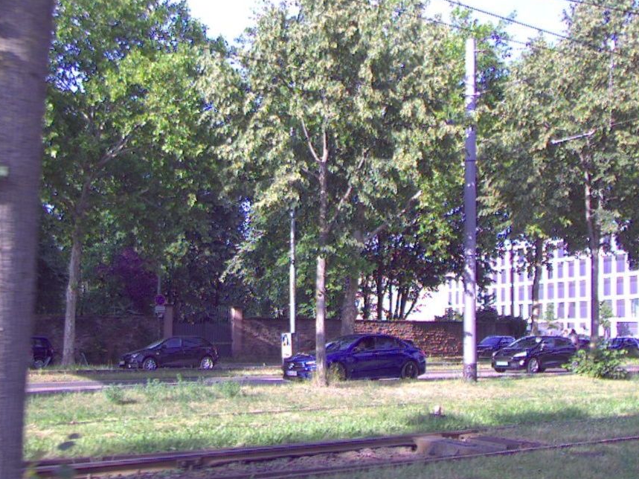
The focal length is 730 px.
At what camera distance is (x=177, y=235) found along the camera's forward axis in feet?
199

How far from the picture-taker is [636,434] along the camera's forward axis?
9505 millimetres

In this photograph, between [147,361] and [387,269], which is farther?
[387,269]

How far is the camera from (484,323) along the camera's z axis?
57.1 m

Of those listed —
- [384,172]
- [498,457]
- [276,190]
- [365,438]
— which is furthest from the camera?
[384,172]

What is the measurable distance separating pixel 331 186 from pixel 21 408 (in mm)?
10524

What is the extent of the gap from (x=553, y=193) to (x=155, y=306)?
23588 millimetres

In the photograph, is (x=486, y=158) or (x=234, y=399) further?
(x=486, y=158)

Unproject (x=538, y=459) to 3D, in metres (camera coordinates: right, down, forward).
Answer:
(2.22, 2.17, 7.64)

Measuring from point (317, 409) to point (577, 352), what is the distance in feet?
44.6

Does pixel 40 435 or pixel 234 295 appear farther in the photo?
pixel 234 295

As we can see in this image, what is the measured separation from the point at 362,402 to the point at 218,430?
453 cm

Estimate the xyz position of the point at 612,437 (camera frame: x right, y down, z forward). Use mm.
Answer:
(3536, 2340, 9272)

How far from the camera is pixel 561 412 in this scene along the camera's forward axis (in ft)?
39.3

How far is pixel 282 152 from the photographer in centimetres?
1640

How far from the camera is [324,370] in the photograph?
16.8 metres

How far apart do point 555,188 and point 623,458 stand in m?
14.8

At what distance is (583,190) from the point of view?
22992mm

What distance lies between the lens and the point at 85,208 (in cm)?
3141

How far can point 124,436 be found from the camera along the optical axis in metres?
7.94

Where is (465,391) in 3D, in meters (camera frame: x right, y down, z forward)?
(2.87, 2.93, 14.90)

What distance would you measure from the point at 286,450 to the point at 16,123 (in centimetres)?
681

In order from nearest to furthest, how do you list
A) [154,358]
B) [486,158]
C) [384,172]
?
1. [384,172]
2. [486,158]
3. [154,358]
